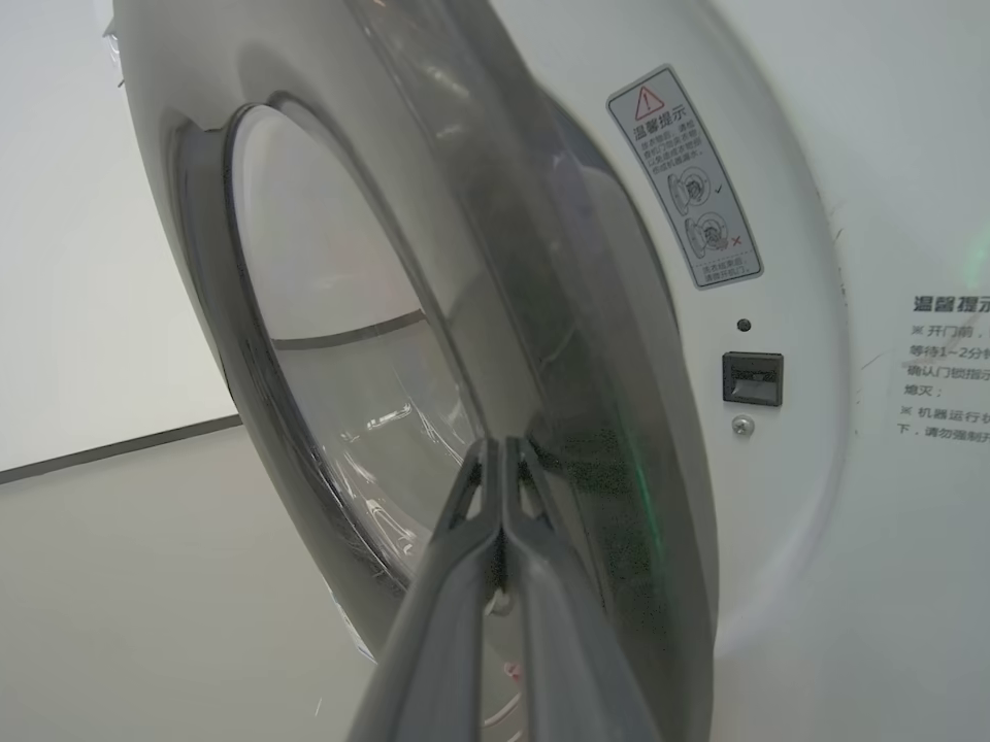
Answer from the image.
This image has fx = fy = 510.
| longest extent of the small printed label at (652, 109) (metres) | 0.080 |
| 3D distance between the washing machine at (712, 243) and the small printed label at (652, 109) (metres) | 0.053 |
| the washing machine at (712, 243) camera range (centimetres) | 18.5 |
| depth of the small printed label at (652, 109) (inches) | 7.1 |
